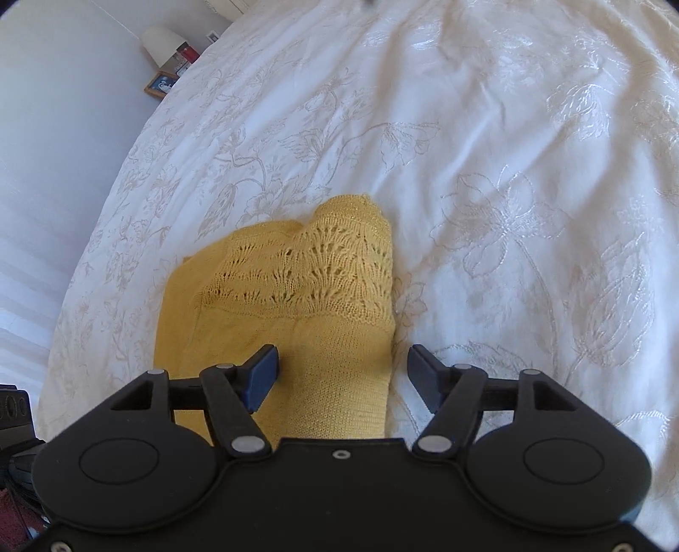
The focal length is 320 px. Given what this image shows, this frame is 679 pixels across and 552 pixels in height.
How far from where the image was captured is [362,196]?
0.176 meters

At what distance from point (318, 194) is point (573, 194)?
0.172m

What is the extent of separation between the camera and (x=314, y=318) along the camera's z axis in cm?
15.5

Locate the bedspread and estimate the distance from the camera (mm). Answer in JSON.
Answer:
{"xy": [488, 149], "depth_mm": 161}

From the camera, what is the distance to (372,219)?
0.558 feet

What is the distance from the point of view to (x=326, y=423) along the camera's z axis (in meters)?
0.126

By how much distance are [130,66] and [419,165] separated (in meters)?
1.844

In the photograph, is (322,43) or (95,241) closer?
(322,43)

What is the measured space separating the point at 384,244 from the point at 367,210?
21 millimetres

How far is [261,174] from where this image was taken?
0.918 feet

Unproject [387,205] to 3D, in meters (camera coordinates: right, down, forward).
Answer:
(0.027, -0.045, 0.189)

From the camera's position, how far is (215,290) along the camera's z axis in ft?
0.676

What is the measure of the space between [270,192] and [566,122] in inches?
9.26

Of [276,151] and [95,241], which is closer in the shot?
[276,151]

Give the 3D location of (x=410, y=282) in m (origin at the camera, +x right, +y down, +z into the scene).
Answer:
(0.036, 0.002, 0.165)

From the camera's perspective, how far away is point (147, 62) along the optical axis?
1183 mm

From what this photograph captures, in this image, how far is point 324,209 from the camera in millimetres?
176

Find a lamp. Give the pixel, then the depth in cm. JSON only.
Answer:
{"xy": [164, 43], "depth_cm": 106.4}

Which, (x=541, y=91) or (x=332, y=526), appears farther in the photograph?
(x=541, y=91)
